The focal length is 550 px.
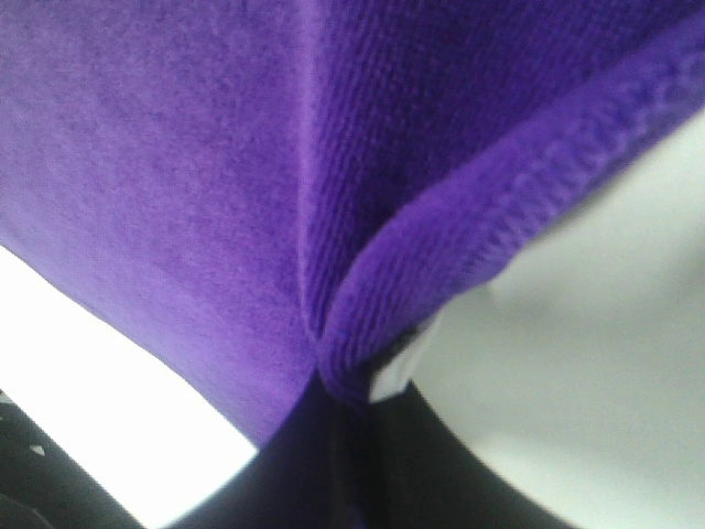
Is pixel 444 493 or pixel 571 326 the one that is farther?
pixel 571 326

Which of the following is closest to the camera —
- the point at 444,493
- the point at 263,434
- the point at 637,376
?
the point at 444,493

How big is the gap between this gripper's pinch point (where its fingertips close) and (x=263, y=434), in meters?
0.040

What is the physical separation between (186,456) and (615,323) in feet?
0.464

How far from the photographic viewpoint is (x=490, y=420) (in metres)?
0.107

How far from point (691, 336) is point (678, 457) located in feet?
0.079

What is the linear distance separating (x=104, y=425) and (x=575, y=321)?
172 mm

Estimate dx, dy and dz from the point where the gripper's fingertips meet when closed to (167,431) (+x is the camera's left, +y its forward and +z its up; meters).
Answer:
(0.059, 0.055, -0.027)

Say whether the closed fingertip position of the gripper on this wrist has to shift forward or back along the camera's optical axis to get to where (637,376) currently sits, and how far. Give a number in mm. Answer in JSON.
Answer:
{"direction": "back", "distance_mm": 32}

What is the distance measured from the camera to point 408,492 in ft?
0.223

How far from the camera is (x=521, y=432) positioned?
0.105 metres

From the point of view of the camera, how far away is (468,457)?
7.7cm

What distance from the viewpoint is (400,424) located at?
0.085 meters

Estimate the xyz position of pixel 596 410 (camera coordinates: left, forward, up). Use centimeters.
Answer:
(-4.1, 9.5, -2.8)

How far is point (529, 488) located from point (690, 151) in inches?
2.83

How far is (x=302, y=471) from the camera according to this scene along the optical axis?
0.240 ft

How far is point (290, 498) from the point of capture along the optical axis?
6.7 cm

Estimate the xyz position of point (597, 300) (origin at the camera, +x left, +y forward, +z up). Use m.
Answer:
(-0.038, 0.085, -0.008)

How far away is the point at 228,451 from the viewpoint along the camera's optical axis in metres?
0.163

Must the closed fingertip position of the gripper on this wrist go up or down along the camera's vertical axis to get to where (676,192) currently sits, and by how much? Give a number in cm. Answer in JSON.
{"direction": "up", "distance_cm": 3.8}

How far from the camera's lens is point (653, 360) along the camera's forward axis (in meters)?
0.086

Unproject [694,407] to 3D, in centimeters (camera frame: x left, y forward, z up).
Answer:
(-5.3, 8.6, -2.5)

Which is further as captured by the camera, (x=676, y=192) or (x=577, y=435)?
(x=577, y=435)

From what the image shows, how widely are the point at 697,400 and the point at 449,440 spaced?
0.039 m

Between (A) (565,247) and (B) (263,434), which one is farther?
(B) (263,434)

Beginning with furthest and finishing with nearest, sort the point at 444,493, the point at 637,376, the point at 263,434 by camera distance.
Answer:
the point at 263,434 > the point at 637,376 > the point at 444,493
